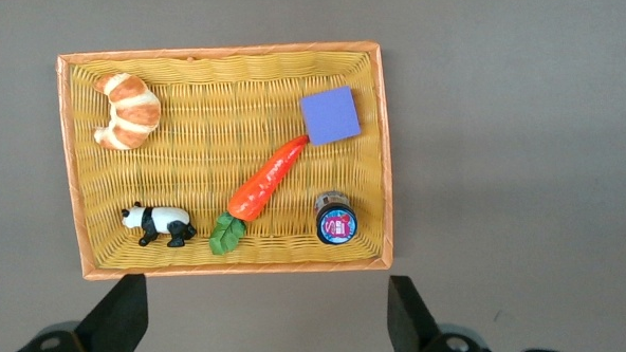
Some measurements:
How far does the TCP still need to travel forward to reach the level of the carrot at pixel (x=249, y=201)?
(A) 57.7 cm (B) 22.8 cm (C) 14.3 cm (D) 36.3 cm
(D)

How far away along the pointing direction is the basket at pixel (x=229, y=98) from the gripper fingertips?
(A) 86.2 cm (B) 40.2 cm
(B)

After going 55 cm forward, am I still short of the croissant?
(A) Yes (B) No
(B)

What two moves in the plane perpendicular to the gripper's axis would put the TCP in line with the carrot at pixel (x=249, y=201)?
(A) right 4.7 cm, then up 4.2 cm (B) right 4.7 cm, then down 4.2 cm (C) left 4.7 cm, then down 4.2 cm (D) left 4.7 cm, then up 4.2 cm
(C)

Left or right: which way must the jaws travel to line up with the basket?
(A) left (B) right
(A)

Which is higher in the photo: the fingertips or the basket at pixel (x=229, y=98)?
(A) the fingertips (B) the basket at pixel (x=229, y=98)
(B)

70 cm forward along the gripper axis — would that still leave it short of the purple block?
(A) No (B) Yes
(A)

